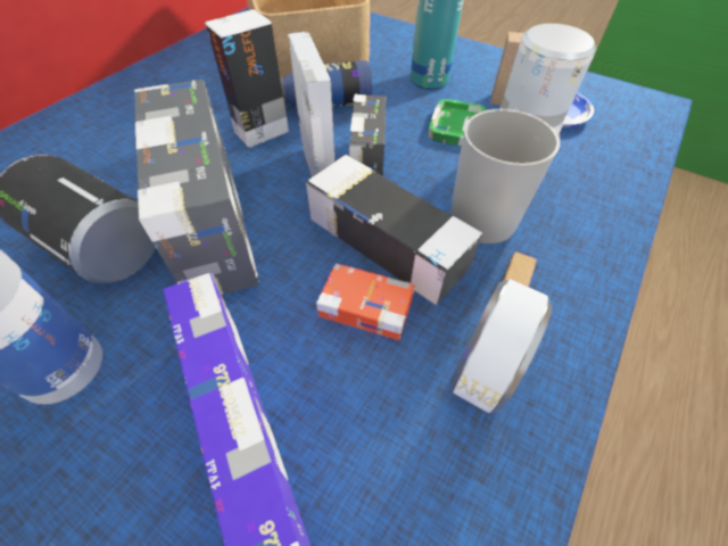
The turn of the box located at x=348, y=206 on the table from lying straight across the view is 41°.
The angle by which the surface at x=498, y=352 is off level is 37°.
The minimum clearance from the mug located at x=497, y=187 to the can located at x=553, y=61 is 40 millimetres.
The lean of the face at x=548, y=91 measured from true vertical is 0°.
